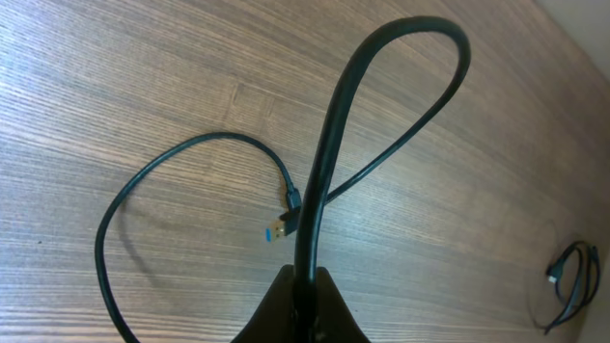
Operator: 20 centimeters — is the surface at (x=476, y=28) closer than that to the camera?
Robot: no
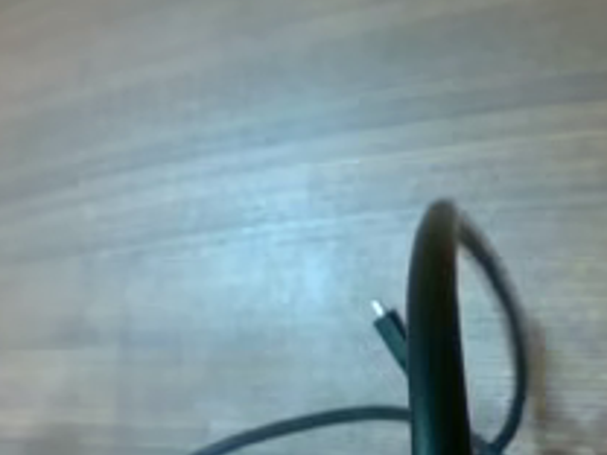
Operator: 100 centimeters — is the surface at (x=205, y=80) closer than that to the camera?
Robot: yes
